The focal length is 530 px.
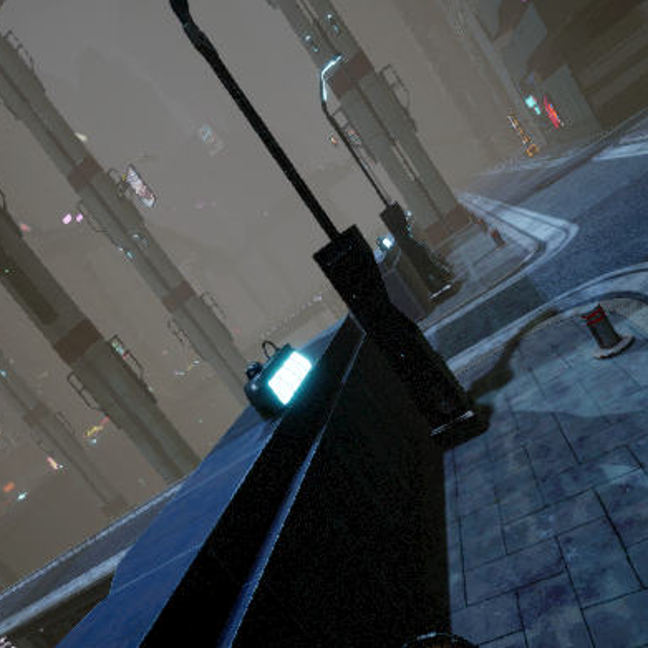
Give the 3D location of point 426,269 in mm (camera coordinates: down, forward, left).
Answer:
(-1377, 15311, -2808)

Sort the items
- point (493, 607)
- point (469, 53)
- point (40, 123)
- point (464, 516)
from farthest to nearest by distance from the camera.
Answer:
point (469, 53)
point (40, 123)
point (464, 516)
point (493, 607)

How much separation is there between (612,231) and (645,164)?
486cm

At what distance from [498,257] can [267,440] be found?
44.0 ft

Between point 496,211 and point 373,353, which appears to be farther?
point 496,211

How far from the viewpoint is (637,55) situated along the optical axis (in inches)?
1015

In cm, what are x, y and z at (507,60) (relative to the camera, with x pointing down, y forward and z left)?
(-1568, 3579, -1109)

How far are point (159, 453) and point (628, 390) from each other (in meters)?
21.8

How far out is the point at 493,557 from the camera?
4.45 m

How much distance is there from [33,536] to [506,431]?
50.5 metres

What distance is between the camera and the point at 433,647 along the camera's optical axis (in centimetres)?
333

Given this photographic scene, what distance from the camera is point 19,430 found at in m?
62.6

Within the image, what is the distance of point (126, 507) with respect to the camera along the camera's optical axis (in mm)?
38366

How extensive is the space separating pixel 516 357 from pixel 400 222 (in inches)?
301

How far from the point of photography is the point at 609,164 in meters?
18.2

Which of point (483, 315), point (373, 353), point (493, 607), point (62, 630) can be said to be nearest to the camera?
point (493, 607)

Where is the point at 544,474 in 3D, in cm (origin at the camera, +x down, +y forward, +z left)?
(150, 511, -213)

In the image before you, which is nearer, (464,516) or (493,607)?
(493,607)

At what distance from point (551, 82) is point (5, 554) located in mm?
51107

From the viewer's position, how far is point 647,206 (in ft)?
36.9

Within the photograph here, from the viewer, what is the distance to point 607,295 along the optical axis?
27.4ft

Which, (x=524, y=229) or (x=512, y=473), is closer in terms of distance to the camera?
(x=512, y=473)

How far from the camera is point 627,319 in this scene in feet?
23.4
